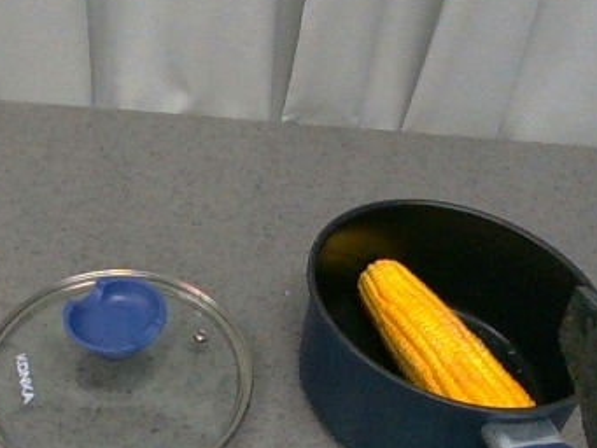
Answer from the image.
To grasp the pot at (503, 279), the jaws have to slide right.
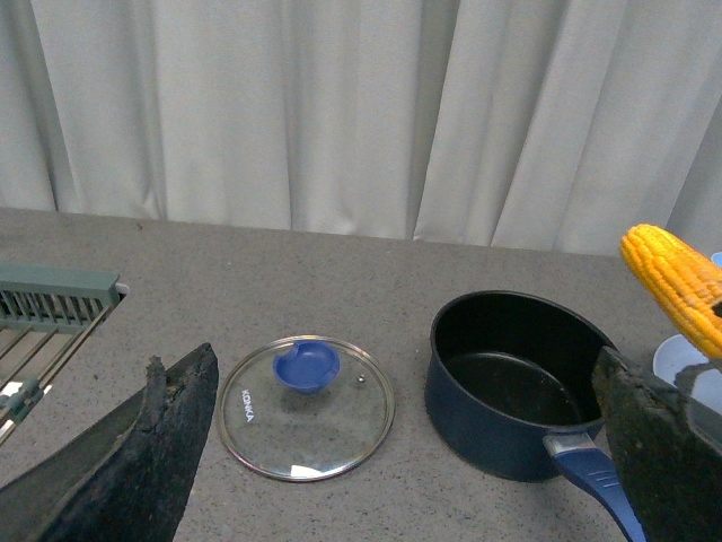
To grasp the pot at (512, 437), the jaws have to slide right.
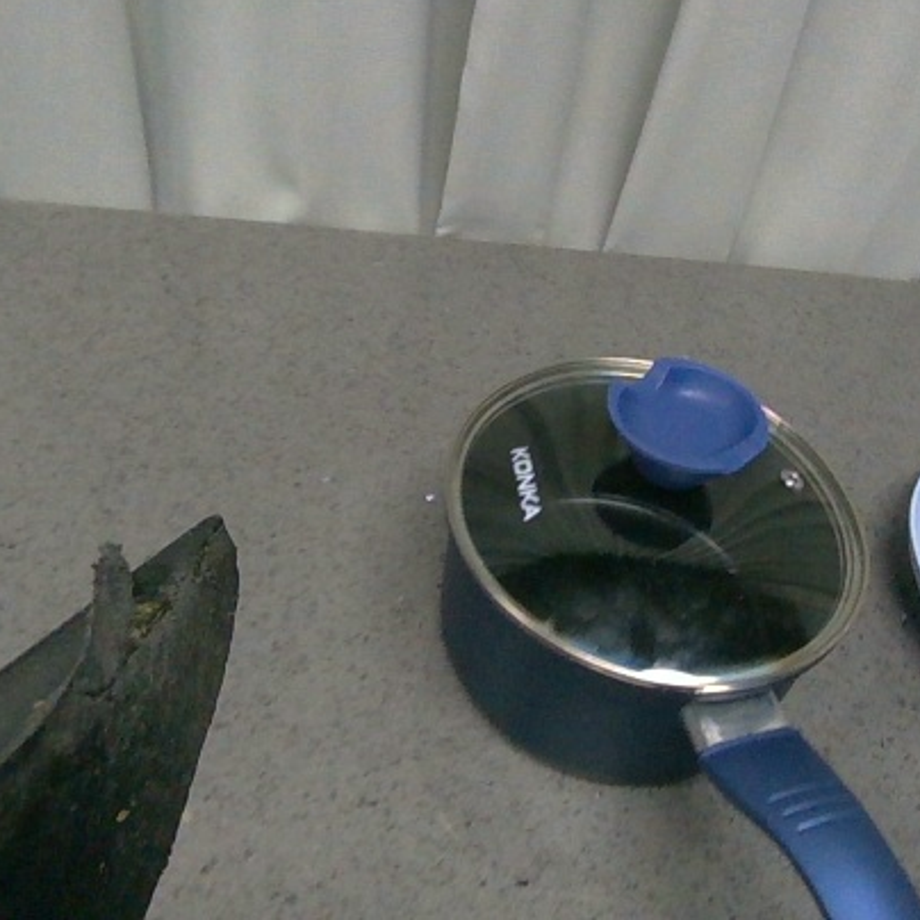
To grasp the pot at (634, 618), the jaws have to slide right.
